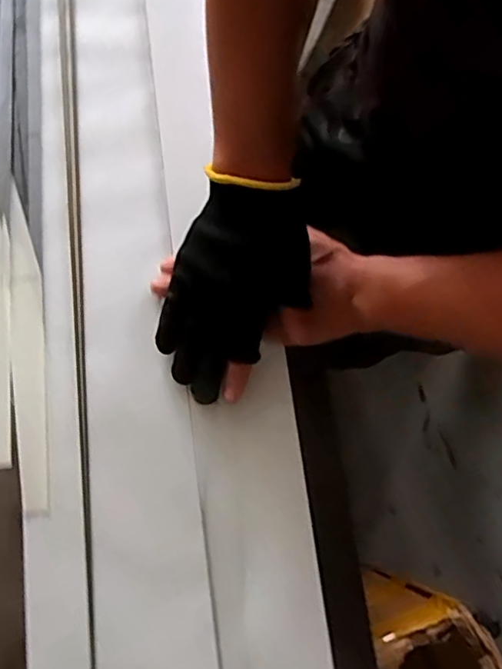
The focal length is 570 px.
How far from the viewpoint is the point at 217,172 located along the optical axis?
17.62 inches

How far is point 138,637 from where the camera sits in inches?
18.60

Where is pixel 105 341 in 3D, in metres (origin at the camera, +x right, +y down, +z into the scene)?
(-0.133, 0.005, 0.502)

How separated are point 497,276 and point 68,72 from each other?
42.4cm

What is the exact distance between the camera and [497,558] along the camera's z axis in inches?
55.32

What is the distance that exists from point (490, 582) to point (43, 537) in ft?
3.862

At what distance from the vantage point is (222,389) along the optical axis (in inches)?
19.58

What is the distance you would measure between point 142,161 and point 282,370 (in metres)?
0.243

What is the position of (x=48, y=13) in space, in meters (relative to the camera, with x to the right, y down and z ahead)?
(-0.214, -0.341, 0.545)

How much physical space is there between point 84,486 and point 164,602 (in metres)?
0.111

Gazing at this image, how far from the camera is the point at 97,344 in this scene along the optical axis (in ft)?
1.642

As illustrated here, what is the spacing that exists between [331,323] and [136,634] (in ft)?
0.969

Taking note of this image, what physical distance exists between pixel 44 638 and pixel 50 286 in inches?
11.17

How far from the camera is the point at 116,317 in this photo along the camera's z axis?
19.98 inches

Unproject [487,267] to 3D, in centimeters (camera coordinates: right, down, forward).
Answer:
(16.0, -5.1, 44.0)

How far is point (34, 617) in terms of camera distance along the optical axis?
0.450 metres

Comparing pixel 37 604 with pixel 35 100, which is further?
pixel 35 100

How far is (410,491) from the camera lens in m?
1.342

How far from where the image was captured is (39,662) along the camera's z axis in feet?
1.456
